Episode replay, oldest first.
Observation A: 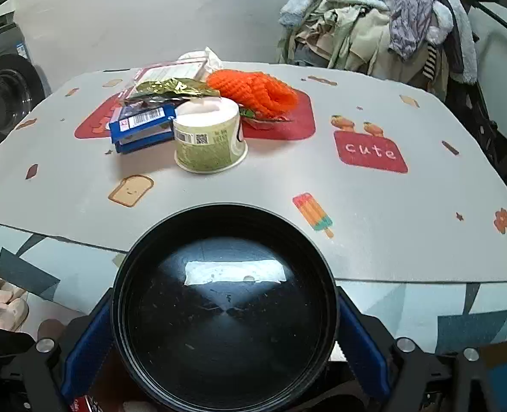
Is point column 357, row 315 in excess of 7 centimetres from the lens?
Yes

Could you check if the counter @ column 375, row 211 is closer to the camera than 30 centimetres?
Yes

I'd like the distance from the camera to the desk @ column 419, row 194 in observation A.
Around 26.0 centimetres

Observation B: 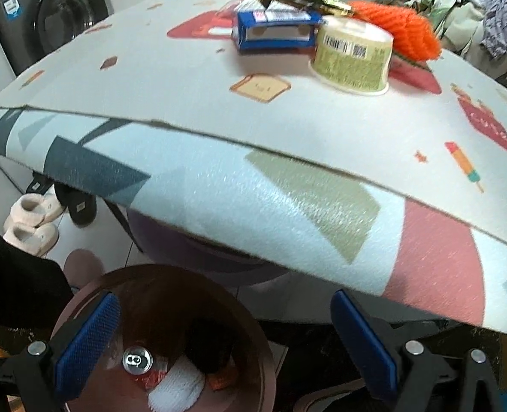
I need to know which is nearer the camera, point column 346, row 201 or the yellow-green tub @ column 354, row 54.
Point column 346, row 201

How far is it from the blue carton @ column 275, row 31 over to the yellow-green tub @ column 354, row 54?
Around 8.1 centimetres

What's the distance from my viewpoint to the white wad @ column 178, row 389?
Around 36.5 centimetres

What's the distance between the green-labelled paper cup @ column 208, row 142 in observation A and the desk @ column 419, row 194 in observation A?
Around 23.9 centimetres

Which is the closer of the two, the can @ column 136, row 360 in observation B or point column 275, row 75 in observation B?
Point column 275, row 75 in observation B

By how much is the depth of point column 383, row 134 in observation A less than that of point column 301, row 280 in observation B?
30.3 centimetres

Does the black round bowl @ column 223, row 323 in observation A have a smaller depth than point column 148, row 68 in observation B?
Yes

